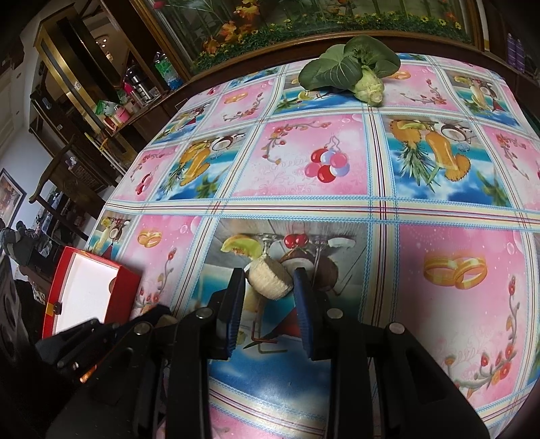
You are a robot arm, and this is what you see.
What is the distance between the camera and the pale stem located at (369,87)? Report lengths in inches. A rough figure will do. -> Estimated at 7 in.
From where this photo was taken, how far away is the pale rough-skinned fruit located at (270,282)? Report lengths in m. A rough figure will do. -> Estimated at 0.11 m.
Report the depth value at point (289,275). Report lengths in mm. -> 131 mm, roughly.
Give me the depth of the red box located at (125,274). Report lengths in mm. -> It's about 169 mm away.
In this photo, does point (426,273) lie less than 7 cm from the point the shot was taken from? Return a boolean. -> false
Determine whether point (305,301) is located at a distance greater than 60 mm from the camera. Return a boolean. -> true
